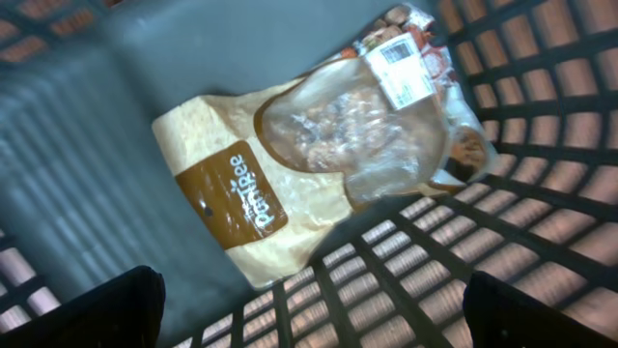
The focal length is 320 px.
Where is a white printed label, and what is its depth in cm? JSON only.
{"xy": [396, 62], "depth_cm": 21.6}
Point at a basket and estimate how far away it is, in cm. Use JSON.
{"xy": [524, 228], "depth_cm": 16.9}
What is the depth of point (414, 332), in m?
0.149
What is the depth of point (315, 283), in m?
0.222
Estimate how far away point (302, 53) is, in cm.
24.2
